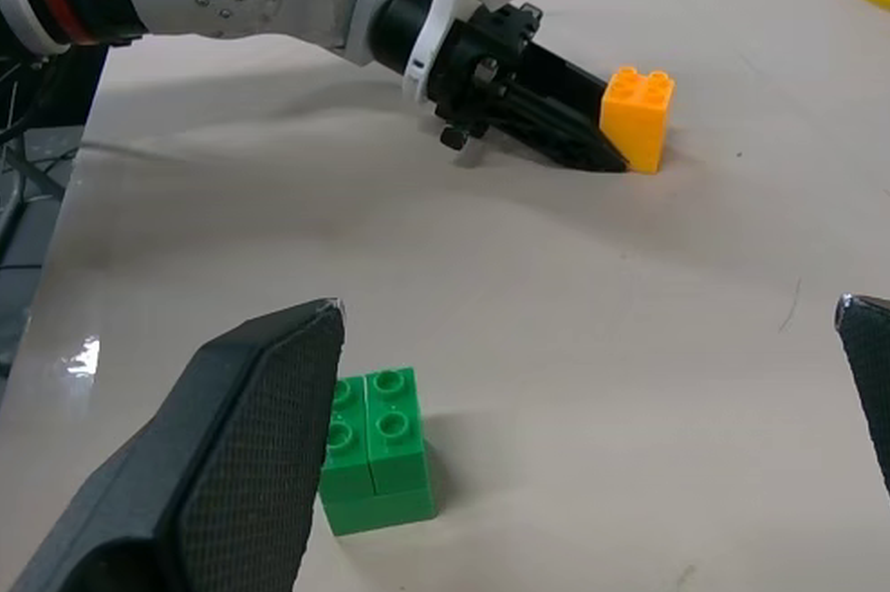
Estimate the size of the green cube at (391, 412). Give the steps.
Physical size ≈ 3.5 cm
Edge pixels: (387, 370), (401, 492)
Size in pixels = sqrt((401 - 387)^2 + (492 - 370)^2) = 123 px
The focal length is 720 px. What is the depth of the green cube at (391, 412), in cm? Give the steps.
Distance = focal length * physical size / size in pixels = 720 * 3.5 / 123 = 20.5 cm
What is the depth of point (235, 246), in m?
0.310
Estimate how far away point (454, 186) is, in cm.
34.4
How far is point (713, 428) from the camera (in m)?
0.243
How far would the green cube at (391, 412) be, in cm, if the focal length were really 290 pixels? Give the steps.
Distance = focal length * physical size / size in pixels = 290 * 3.5 / 123 = 8.3 cm
